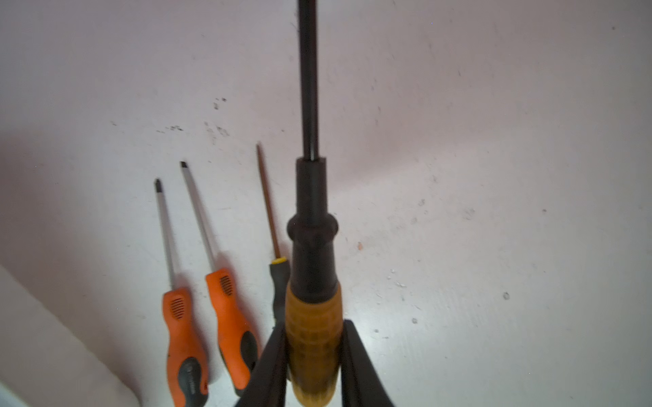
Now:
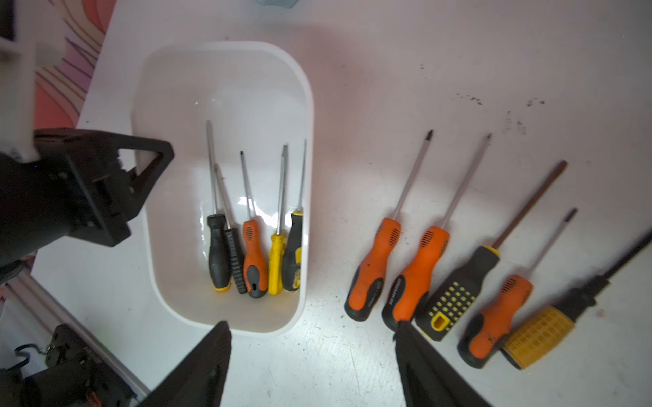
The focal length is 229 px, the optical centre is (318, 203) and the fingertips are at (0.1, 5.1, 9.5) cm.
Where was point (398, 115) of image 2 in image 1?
[121, 182]
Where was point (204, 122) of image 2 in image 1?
out of view
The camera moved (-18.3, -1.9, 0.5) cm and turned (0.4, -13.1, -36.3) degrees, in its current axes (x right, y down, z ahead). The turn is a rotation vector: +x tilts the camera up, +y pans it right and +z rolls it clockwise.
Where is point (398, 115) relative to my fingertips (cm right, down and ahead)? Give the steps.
Match in image 1: (121, 182)
Lens distortion: small
With the camera's turn undone = (121, 182) rotated by (-0.4, 13.1, 36.3) degrees = (237, 103)
Disparity in x = 237 - 398 = -161 px
Pixels from centre = 237 - 318 = -81 px
Depth = (focal length * move right - pixels from centre * move ahead) / disparity = (229 * (-18.3) - (-81) * 0.5) / (-161) = (-4190.7 - (-40.5)) / (-161) = -4150.2 / (-161) = 25.8 cm
Right of the camera: about 9.0 cm
Down from the camera: about -9.3 cm
Offset = (right, down, depth) - fingertips = (9.0, -9.3, 25.8) - (0.1, 5.1, 9.5) = (8.9, -14.4, 16.3) cm
Would the fingertips close on that exact spot? no
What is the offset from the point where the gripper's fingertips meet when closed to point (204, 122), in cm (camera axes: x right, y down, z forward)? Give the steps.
Match in image 1: out of view, so can't triangulate
Estimated depth: about 27.7 cm
Right of the camera: about -13.8 cm
Down from the camera: about -9.1 cm
Offset = (right, down, depth) - fingertips = (-13.8, -9.1, 27.7) - (0.1, 5.1, 9.5) = (-13.9, -14.2, 18.2) cm
Would the fingertips close on that exact spot? no
